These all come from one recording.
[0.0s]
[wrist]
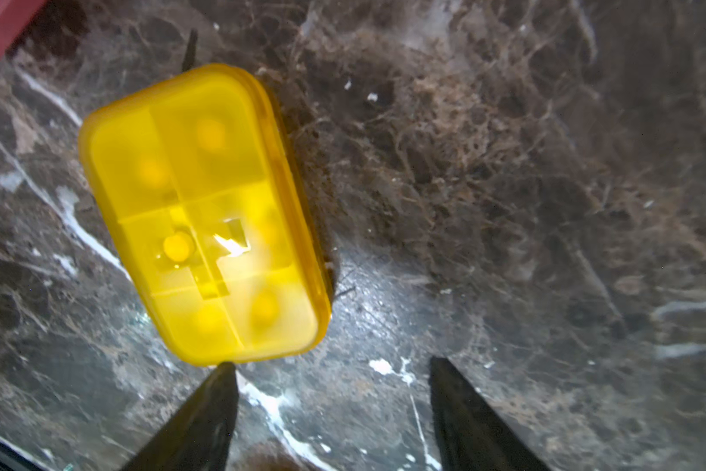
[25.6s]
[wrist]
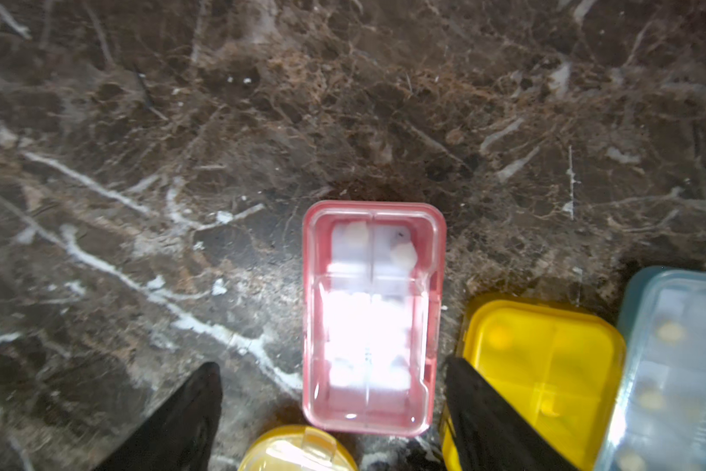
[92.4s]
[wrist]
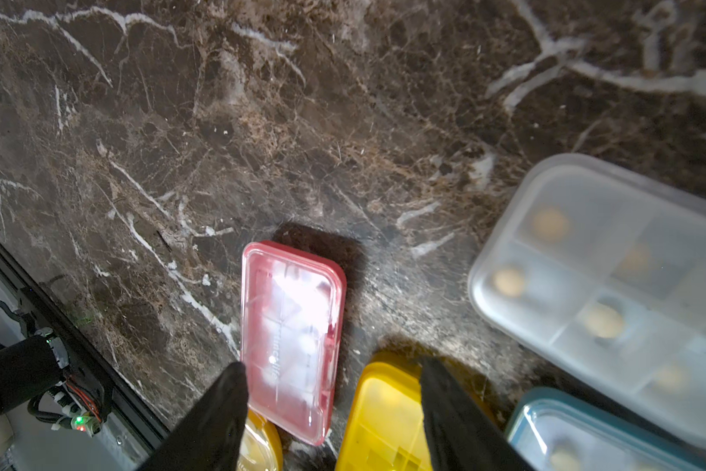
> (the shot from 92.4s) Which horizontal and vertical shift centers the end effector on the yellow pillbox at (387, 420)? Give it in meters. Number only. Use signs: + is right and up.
[0.027, -0.072]
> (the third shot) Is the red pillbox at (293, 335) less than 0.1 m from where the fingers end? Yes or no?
Yes.
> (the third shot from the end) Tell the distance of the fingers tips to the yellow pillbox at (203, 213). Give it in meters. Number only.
0.068
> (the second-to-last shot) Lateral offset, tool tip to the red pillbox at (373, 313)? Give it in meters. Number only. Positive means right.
0.019
